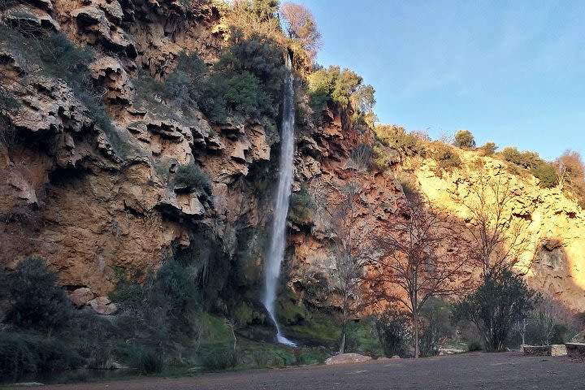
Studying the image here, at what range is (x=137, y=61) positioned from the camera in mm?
29484

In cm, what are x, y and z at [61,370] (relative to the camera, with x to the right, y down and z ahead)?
(-702, 532, 1398)

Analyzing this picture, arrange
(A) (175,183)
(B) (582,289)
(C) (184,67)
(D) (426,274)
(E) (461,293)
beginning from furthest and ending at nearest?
1. (B) (582,289)
2. (D) (426,274)
3. (C) (184,67)
4. (A) (175,183)
5. (E) (461,293)

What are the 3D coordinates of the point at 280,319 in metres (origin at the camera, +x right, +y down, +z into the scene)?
(-0.81, 8.60, 31.75)

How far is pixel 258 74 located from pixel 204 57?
16.3 feet

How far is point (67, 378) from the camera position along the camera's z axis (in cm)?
1249

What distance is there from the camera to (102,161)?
21875 mm

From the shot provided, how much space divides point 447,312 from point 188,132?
77.5ft

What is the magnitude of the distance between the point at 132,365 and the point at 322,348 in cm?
1218

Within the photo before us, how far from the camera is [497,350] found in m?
17.1

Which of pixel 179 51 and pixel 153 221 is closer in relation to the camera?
pixel 153 221

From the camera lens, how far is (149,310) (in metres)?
20.2

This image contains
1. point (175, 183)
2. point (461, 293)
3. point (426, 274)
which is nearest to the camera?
point (461, 293)

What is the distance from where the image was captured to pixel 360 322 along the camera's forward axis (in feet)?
110

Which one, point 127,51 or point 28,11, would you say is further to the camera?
point 127,51

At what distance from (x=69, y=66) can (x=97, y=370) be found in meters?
14.3

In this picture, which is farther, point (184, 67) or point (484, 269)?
point (184, 67)

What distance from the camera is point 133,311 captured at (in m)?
20.3

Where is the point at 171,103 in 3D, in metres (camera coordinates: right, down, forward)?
(-7.06, -5.31, 26.77)

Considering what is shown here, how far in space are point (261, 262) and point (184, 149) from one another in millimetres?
10945

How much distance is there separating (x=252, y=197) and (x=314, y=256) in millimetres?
7449

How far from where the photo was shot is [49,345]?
14172 millimetres

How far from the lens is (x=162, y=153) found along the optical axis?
2462 centimetres
